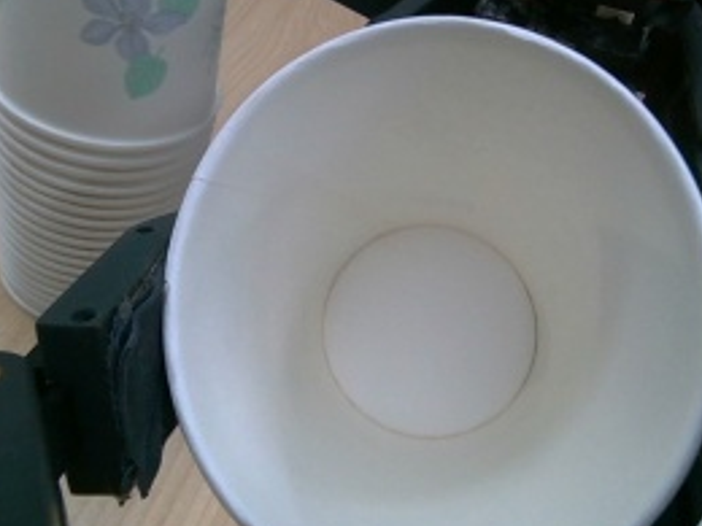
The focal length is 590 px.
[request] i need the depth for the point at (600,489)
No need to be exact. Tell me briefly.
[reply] 0.08 m from the camera.
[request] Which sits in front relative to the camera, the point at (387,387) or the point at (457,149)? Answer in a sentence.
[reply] The point at (457,149) is nearer the lens.
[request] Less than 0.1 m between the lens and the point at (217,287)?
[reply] yes
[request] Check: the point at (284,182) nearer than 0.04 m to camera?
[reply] no
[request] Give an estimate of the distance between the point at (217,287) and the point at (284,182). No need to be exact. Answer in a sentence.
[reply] I'd say 0.02 m.
